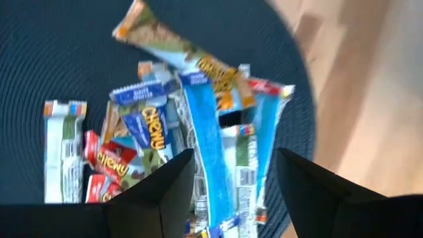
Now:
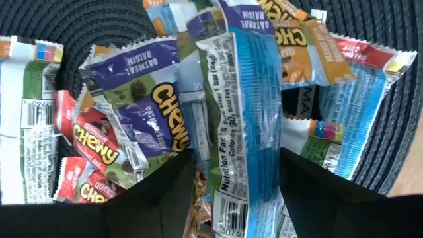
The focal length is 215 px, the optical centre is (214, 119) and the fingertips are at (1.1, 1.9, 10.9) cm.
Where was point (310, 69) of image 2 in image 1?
[233, 102]
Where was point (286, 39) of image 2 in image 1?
[219, 87]
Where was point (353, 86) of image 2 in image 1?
[262, 106]
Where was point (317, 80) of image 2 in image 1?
[237, 108]
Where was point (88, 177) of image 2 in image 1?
[107, 188]
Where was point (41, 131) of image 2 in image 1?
[73, 161]
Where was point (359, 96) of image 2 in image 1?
[266, 111]
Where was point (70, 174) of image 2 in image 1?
[94, 188]
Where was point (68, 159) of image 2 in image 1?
[93, 177]
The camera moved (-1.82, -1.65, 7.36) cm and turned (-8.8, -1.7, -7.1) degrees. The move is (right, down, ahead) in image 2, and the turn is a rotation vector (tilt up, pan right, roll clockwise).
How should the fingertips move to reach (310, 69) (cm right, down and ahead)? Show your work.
Same point in image 1: (233, 102)
Lens distortion: small
Without the rotation = (233, 102) rotated by (8.8, 1.7, 7.1) degrees = (244, 71)
Parallax in x = 244 - 310 = -66 px
Pixels from centre = 244 - 214 = 30 px
Depth = (focal length * move right - pixels from centre * move ahead) / parallax = (215 * (-1.82) - 30 * 7.36) / (-66) = (-391.3 - 220.8) / (-66) = -612.1 / (-66) = 9.3 cm
Right of the camera = (x - centre x) * depth / focal length = (310 - 214) * 9.3 / 215 = 4.2 cm
Down from the camera = (y - centre y) * depth / focal length = (69 - 119) * 9.3 / 215 = -2.2 cm
From the fingertips = (right, down, depth) - fingertips = (4.2, -2.2, 9.3) - (1.1, 1.9, 10.9) = (3.1, -4.1, -1.6) cm
Between the fingers? no
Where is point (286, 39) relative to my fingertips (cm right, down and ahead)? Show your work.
Same point in image 1: (219, 87)
Lens distortion: small
Without the rotation = (219, 87) rotated by (8.8, 1.7, 7.1) degrees = (232, 54)
Parallax in x = 232 - 286 = -54 px
Pixels from centre = 232 - 214 = 18 px
Depth = (focal length * move right - pixels from centre * move ahead) / parallax = (215 * (-1.82) - 18 * 7.36) / (-54) = (-391.3 - 132.48) / (-54) = -523.78 / (-54) = 9.7 cm
Right of the camera = (x - centre x) * depth / focal length = (286 - 214) * 9.7 / 215 = 3.2 cm
Down from the camera = (y - centre y) * depth / focal length = (39 - 119) * 9.7 / 215 = -3.6 cm
From the fingertips = (right, down, depth) - fingertips = (3.2, -3.6, 9.7) - (1.1, 1.9, 10.9) = (2.1, -5.5, -1.2) cm
Between the fingers? no
